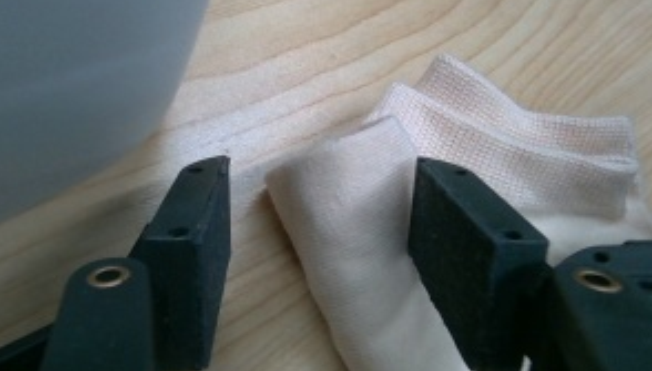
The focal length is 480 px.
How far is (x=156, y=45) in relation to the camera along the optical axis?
7.8 centimetres

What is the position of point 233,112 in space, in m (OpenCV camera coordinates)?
(-0.026, -0.021, 0.134)

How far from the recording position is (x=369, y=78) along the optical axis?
162mm

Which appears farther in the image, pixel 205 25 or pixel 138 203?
pixel 205 25

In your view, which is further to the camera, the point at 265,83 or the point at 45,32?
the point at 265,83

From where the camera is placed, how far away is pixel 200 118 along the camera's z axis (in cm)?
12.9

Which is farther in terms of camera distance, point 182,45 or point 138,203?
point 138,203

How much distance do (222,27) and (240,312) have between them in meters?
0.09

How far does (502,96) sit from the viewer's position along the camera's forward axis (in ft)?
0.42

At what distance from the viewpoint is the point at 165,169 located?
0.389ft

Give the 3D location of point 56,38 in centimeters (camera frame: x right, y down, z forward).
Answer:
(-3.4, -1.9, 5.7)

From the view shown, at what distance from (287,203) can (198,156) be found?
1.47 inches

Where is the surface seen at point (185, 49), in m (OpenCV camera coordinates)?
(-0.028, -0.027, 0.093)

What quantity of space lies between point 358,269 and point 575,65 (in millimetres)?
170

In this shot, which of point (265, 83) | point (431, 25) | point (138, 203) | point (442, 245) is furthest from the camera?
point (431, 25)

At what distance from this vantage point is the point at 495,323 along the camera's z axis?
7.1cm

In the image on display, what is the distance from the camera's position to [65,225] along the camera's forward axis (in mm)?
103

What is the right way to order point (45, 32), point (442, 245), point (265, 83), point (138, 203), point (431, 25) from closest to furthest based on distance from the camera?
point (45, 32)
point (442, 245)
point (138, 203)
point (265, 83)
point (431, 25)

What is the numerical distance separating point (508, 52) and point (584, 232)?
0.10m

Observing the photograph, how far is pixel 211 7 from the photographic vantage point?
0.15 m

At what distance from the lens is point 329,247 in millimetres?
95

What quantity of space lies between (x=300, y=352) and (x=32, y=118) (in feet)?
0.25

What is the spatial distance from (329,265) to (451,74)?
0.06 metres
